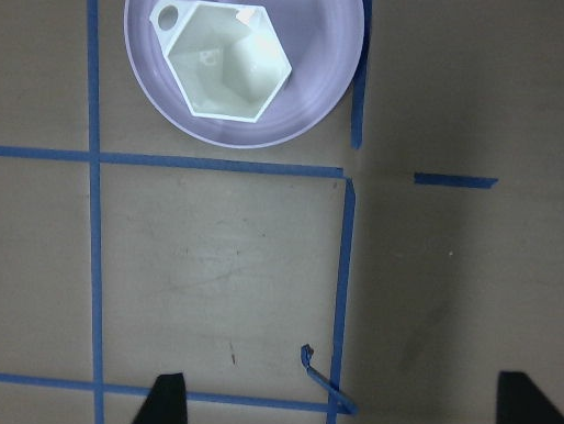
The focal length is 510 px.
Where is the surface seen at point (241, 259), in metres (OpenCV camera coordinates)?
(-0.038, 0.046, 0.491)

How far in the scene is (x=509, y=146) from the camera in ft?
1.44

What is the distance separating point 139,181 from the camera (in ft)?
1.59

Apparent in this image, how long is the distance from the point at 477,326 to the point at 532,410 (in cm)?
38.4

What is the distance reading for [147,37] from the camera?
1.442 ft

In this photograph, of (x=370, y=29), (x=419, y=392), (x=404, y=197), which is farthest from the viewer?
(x=419, y=392)

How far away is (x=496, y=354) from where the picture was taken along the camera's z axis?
19.11 inches

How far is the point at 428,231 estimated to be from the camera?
0.47 meters

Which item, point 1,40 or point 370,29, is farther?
point 1,40

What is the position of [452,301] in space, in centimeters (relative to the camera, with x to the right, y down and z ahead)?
(16.1, 8.5, 47.8)

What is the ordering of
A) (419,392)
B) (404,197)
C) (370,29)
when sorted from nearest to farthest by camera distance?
(370,29) → (404,197) → (419,392)

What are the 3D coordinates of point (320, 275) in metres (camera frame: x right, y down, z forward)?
(0.037, 0.060, 0.486)

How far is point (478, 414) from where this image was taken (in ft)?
1.65

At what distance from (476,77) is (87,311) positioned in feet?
1.41

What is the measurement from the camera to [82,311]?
521 millimetres

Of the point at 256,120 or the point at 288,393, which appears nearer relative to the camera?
the point at 256,120

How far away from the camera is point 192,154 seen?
47.3 centimetres

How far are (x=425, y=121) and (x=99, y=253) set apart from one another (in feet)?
1.09

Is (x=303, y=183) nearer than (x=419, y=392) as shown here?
Yes

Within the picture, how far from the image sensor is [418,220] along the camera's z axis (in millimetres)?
463

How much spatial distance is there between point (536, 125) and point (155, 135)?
341 millimetres

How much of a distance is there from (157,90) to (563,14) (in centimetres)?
35.0

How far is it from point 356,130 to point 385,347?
0.698 ft
